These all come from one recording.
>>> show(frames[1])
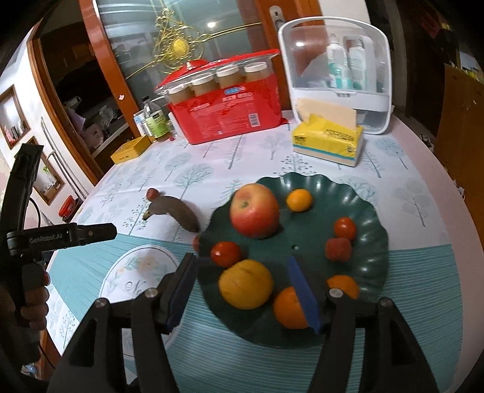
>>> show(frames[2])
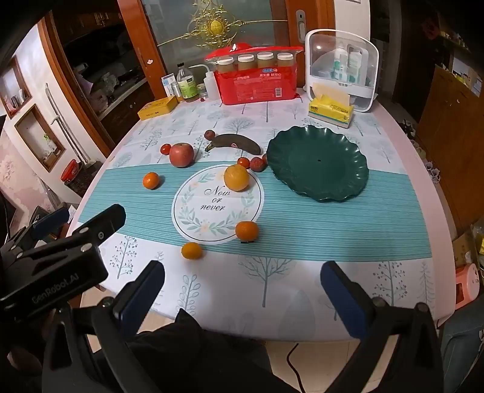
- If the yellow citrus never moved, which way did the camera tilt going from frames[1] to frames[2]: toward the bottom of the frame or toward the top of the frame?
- Toward the bottom of the frame.
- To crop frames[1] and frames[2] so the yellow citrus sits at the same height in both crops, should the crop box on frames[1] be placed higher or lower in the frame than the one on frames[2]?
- Lower.
